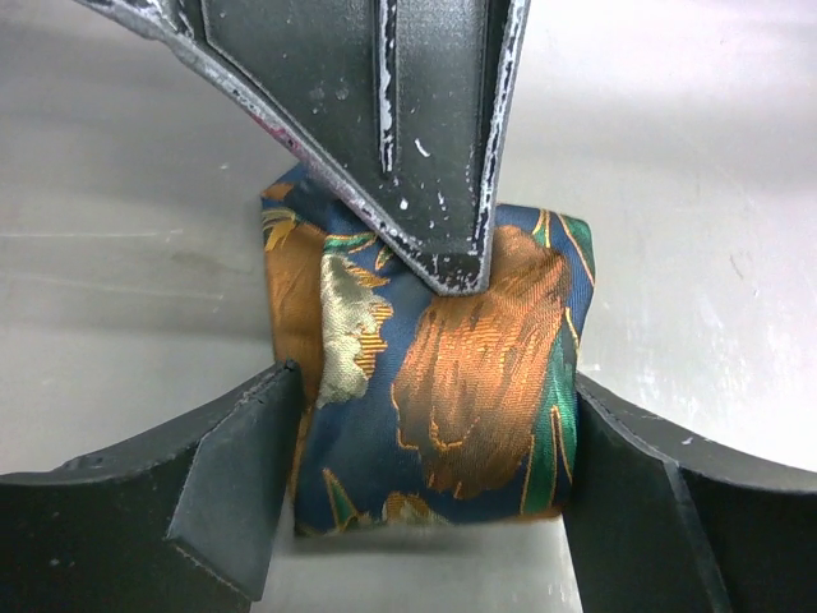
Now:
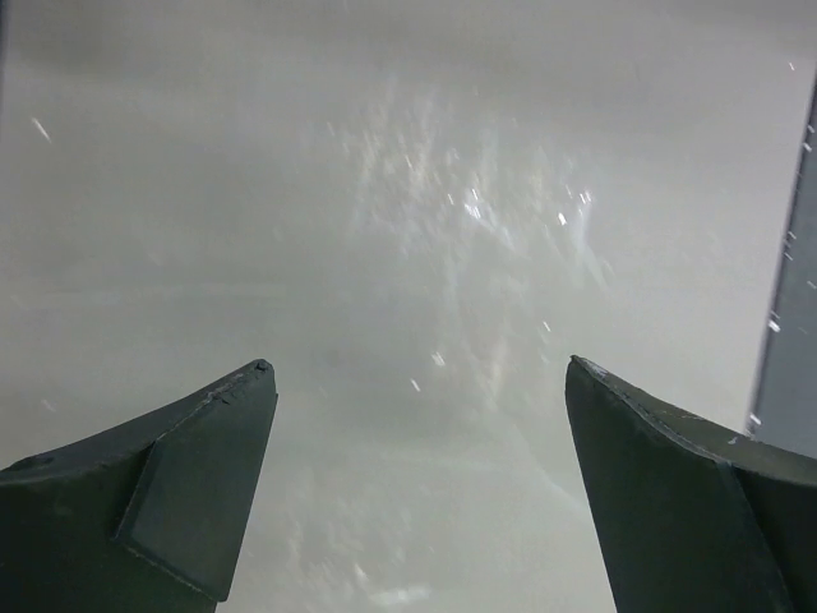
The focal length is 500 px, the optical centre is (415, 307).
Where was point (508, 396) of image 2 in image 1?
out of view
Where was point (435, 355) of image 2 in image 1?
out of view
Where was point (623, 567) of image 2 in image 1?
on the gripper
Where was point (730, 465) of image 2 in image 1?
on the gripper
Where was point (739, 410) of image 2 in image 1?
out of view
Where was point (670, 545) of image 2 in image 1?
on the gripper
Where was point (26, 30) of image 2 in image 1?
out of view
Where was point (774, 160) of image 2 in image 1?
out of view
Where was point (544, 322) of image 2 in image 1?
out of view
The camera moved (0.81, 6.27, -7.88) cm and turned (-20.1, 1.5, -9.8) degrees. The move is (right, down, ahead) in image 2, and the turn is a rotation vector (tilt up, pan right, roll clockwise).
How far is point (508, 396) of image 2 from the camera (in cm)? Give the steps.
Match in image 1: out of view, so can't triangulate
Depth by eye ≈ 25.1 cm
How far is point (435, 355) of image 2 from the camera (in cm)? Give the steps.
Match in image 1: out of view, so can't triangulate
Depth by eye ≈ 24.4 cm
